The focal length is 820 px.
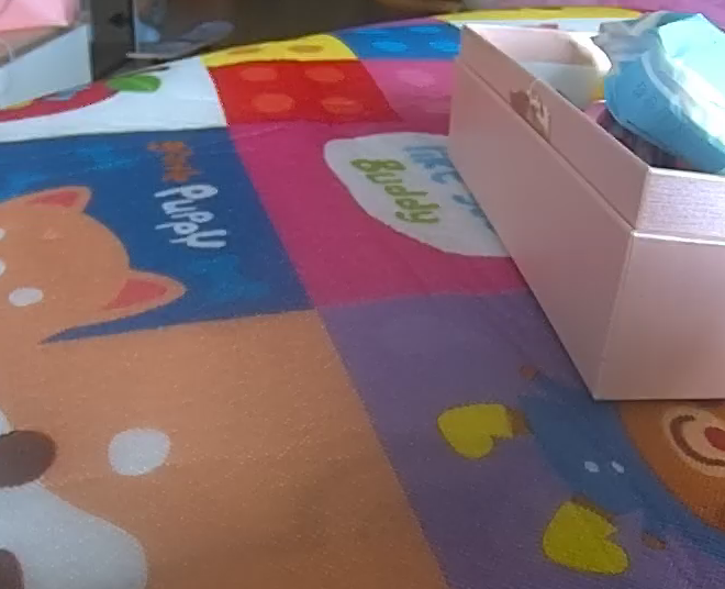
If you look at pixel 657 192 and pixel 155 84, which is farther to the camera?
pixel 155 84

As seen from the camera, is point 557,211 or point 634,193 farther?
point 557,211

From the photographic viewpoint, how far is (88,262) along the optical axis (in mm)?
285

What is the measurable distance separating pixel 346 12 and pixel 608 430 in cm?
332.8

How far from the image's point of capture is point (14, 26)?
6.715 feet

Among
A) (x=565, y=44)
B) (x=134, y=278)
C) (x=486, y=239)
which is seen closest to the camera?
(x=134, y=278)

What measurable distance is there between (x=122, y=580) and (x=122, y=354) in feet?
0.29

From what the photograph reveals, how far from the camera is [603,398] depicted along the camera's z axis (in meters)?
0.22

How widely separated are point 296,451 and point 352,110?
286 mm

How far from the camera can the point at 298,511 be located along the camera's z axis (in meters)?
0.18

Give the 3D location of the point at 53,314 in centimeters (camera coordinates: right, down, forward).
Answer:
(-9.9, 0.5, 25.3)

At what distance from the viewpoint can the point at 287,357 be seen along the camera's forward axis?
23.5 centimetres

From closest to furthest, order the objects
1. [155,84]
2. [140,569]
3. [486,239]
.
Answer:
[140,569] → [486,239] → [155,84]

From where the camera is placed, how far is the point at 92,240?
30.1 centimetres

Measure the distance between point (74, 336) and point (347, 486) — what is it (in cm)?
10.5

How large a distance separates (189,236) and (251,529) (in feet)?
0.51

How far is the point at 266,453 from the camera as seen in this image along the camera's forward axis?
19.8 cm

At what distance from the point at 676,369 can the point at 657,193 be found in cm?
5.4

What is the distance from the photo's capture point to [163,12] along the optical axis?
3212mm

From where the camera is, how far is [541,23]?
622mm

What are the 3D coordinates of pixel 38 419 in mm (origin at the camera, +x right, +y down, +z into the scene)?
(-86, 32, 206)

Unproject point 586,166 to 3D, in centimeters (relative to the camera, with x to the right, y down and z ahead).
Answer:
(6.4, -3.8, 22.8)

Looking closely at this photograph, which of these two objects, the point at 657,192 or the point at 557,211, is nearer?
the point at 657,192
